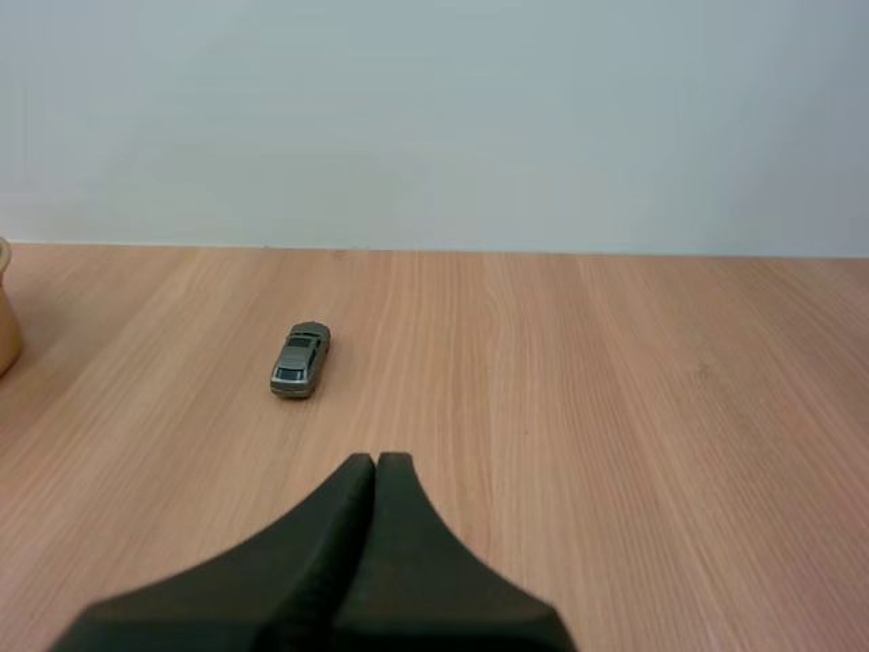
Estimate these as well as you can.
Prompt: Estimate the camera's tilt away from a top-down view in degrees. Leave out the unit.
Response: 56

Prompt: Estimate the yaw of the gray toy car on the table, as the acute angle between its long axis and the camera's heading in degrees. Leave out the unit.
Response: 5

